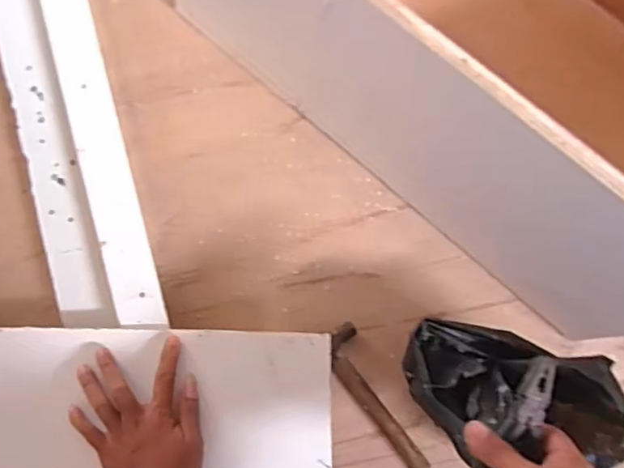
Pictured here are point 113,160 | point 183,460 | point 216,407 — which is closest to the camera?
point 183,460

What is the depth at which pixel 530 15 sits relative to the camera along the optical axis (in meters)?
0.827

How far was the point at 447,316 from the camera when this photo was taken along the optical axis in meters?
0.697

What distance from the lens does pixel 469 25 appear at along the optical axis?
2.798ft

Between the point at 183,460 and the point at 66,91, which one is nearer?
the point at 183,460

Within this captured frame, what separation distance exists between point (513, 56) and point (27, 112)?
615mm

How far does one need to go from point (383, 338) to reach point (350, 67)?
305 mm

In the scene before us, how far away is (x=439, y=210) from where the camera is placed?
724 millimetres

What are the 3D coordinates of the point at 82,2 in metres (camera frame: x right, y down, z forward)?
(-0.275, -0.270, 0.690)

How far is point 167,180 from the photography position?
68.7 cm

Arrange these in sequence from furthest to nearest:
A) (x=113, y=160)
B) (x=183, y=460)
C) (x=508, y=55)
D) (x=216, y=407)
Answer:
(x=508, y=55) > (x=113, y=160) > (x=216, y=407) > (x=183, y=460)

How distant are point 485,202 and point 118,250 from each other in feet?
1.346

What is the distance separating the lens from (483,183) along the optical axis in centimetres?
69.9

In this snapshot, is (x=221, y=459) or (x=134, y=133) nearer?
(x=221, y=459)

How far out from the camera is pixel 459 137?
0.693 m

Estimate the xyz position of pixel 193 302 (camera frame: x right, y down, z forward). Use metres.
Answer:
(-0.142, 0.081, 0.663)

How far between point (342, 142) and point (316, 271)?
15.8cm

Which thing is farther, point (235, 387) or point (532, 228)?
point (532, 228)

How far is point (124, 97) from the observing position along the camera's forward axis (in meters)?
0.698

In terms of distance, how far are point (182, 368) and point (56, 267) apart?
0.187m

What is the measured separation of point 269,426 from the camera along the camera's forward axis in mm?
592

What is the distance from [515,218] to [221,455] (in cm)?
41.0

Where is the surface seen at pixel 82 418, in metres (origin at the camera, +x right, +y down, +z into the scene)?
(-0.240, 0.193, 0.553)
